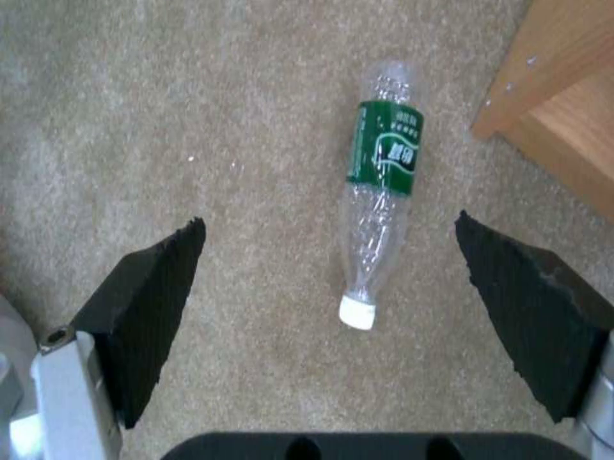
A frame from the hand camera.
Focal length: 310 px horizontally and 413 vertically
How wide should I open the fingers to get around the bottle?
Answer: 59 millimeters
What's the z-distance of the bottle from the camera?
Answer: 275 millimeters
